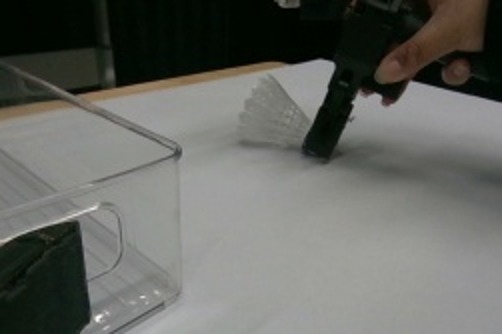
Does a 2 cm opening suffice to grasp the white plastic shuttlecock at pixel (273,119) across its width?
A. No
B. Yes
A. No
